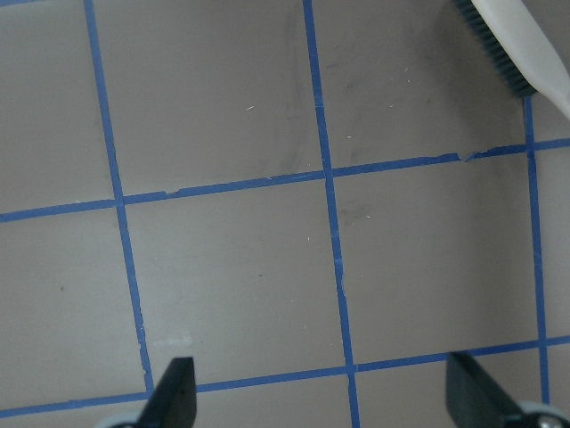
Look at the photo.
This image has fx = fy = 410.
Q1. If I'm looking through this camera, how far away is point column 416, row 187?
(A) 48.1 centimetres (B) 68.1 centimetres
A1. (A) 48.1 centimetres

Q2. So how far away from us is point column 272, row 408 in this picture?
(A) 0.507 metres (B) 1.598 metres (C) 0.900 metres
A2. (A) 0.507 metres

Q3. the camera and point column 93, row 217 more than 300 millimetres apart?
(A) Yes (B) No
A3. (A) Yes

